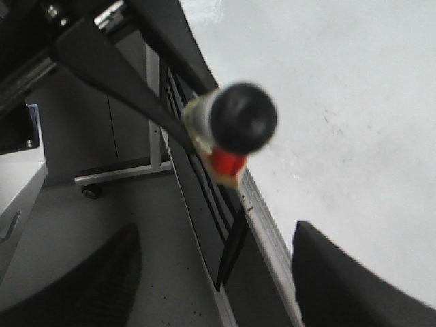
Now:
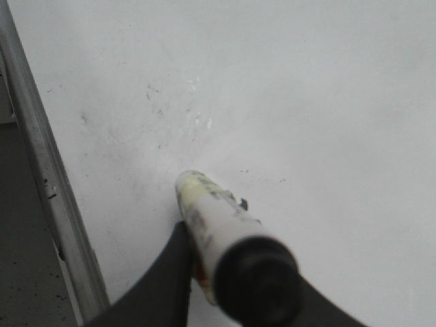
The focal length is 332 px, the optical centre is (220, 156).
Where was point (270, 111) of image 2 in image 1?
out of view
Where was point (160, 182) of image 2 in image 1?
[349, 192]
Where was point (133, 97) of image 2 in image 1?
[312, 122]
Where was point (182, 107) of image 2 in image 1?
[362, 125]
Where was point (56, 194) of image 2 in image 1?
[253, 207]
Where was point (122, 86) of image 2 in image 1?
[301, 114]
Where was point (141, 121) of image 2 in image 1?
[322, 141]
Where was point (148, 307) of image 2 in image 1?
on the gripper
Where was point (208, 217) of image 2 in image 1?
moved
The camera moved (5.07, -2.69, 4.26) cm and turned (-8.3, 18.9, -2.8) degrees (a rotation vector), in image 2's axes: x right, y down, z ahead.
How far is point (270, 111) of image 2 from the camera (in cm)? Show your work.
In image 1: out of view, so can't triangulate
Estimated depth: about 21.9 cm
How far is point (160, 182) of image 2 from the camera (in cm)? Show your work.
In image 1: (349, 192)
Lens distortion: small
With the camera's turn undone = (349, 192) rotated by (8.3, -18.9, 2.8) degrees = (232, 146)
Parallax in x = 232 - 160 = 72 px
Pixels from centre = 232 - 220 = 12 px
Depth = (focal length * move right - pixels from centre * move ahead) / parallax = (332 * 5.07 - 12 * 4.26) / 72 = (1683.24 - 51.12) / 72 = 1632.12 / 72 = 22.7 cm
